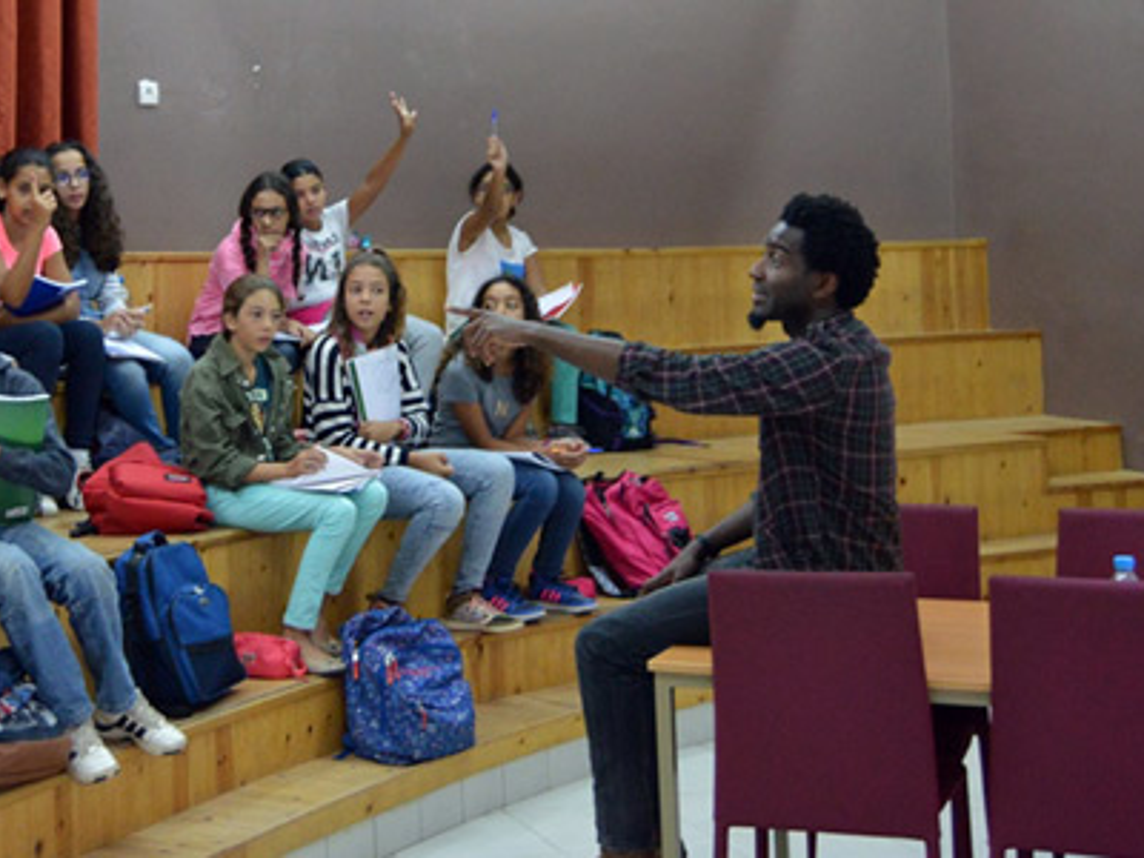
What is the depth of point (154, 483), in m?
4.898
